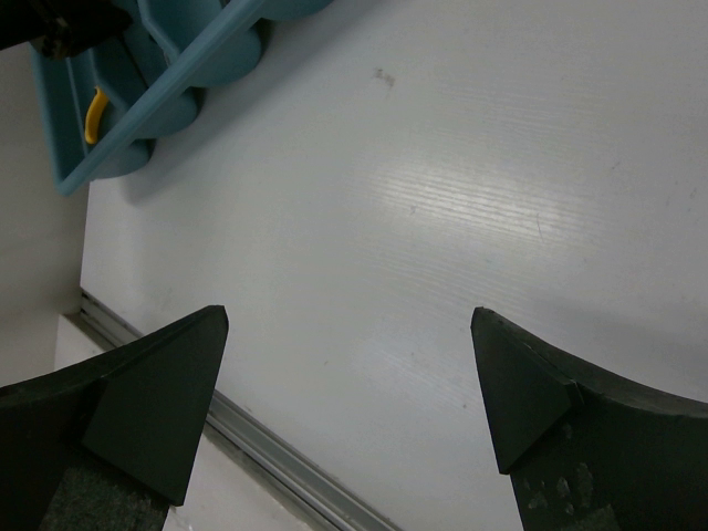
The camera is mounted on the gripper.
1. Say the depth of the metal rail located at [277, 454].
19.0 inches
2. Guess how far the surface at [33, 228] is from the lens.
27.8 inches
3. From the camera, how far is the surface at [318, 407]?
17.4 inches
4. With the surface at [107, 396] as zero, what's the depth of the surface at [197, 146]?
18.1 inches
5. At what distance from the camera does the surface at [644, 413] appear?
2.4 inches
